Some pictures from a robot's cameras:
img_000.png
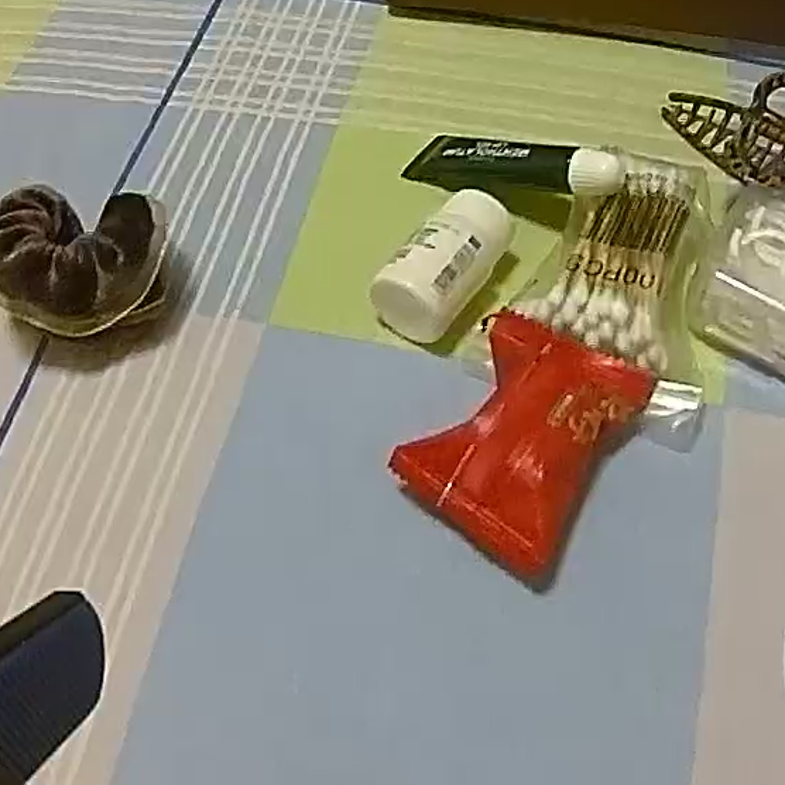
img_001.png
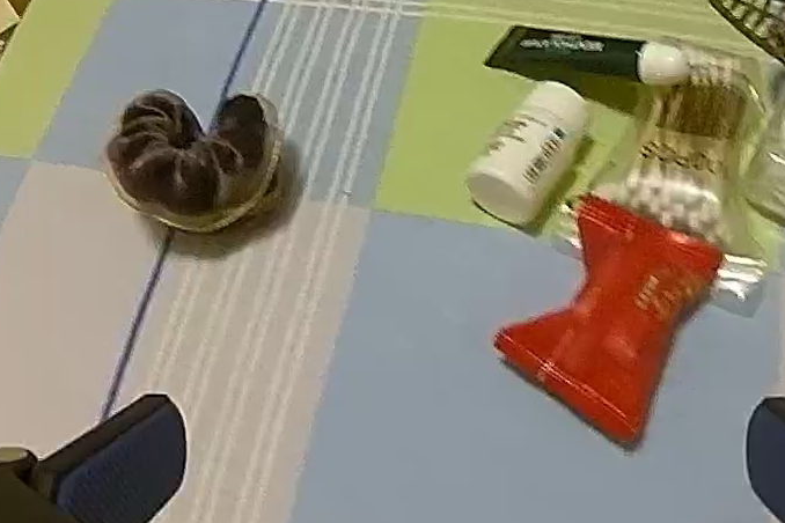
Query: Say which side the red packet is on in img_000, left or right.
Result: Right.
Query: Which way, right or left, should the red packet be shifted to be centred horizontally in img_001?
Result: Left.
